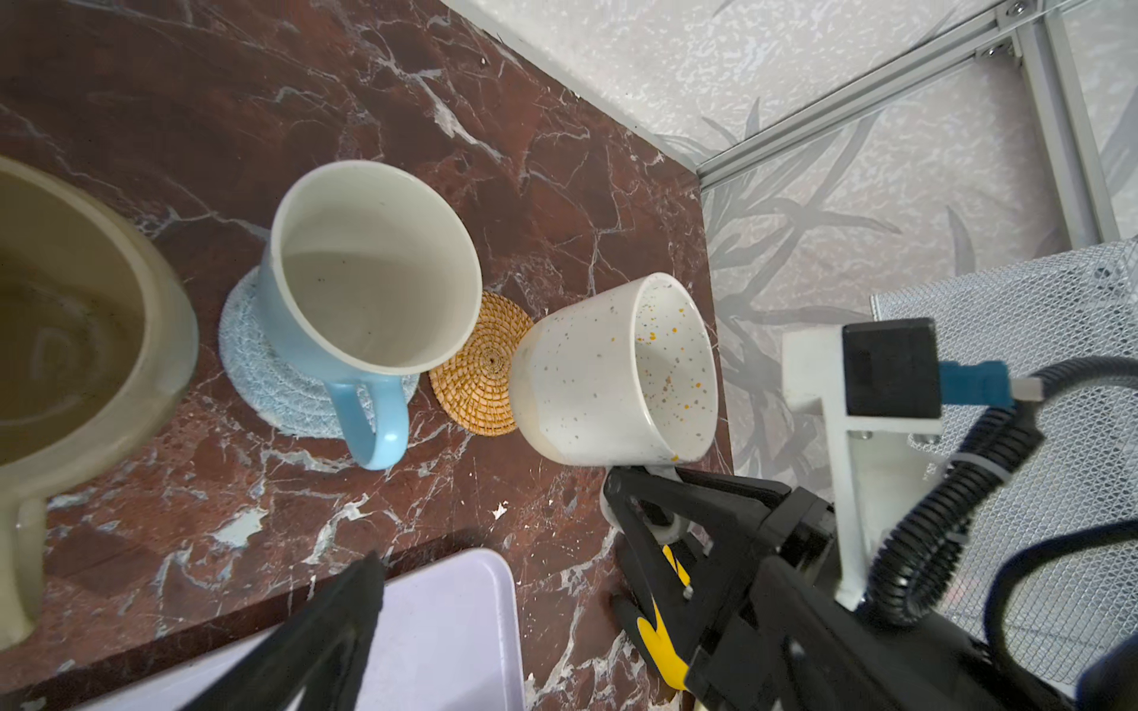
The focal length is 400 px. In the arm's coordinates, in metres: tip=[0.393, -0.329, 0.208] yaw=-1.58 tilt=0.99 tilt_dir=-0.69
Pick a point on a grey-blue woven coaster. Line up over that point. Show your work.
Grey-blue woven coaster: pixel (258, 363)
Where the gripper would land: (327, 513)
Offset right in the picture ≈ -0.045 m
Offset up in the picture ≈ 0.075 m
Picture right, in the arm's axes = (cos(yaw), sin(yaw)) = (cos(-1.58), sin(-1.58)) = (-0.009, -1.000)
Picture up, in the arm's axes = (-sin(yaw), cos(yaw)) = (1.000, -0.009)
Move = offset right × picture right + offset up × picture up = -0.045 × (-0.009, -1.000) + 0.075 × (1.000, -0.009) = (0.075, 0.044) m
New position = tip + move = (0.393, -0.329) + (0.075, 0.044) = (0.468, -0.285) m
Length of the move = √(0.075² + 0.044²) = 0.087 m
Lined up already (within 0.02 m)? 0.087 ≥ 0.02, so no
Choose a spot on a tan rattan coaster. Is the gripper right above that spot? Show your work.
Tan rattan coaster: pixel (486, 375)
Where the gripper would land: (327, 513)
Offset right in the picture ≈ 0.097 m
Offset up in the picture ≈ 0.087 m
Picture right, in the arm's axes = (cos(yaw), sin(yaw)) = (cos(-1.58), sin(-1.58)) = (-0.009, -1.000)
Picture up, in the arm's axes = (-sin(yaw), cos(yaw)) = (1.000, -0.009)
Move = offset right × picture right + offset up × picture up = 0.097 × (-0.009, -1.000) + 0.087 × (1.000, -0.009) = (0.086, -0.098) m
New position = tip + move = (0.393, -0.329) + (0.086, -0.098) = (0.479, -0.427) m
Length of the move = √(0.086² + (-0.098)²) = 0.130 m
Lined up (within 0.02 m)? 0.130 ≥ 0.02, so no
